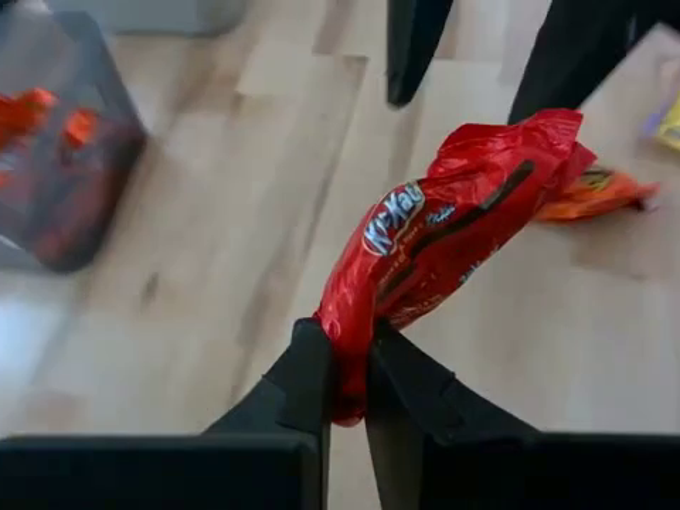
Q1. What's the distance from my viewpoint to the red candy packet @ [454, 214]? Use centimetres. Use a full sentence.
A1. The depth of the red candy packet @ [454, 214] is 9.9 centimetres.

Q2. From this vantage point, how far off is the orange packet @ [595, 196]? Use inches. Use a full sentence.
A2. The orange packet @ [595, 196] lies at roughly 9.3 inches from the camera.

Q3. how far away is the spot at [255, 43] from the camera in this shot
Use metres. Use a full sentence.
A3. Along the camera's viewing axis, the spot at [255, 43] is 0.348 metres out.

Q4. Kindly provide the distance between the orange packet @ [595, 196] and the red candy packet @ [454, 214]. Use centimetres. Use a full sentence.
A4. The orange packet @ [595, 196] and the red candy packet @ [454, 214] sit about 17.2 centimetres from each other.

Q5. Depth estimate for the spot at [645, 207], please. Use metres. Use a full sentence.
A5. The range from the camera to the spot at [645, 207] is 0.247 metres.

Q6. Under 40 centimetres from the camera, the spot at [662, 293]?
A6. Yes

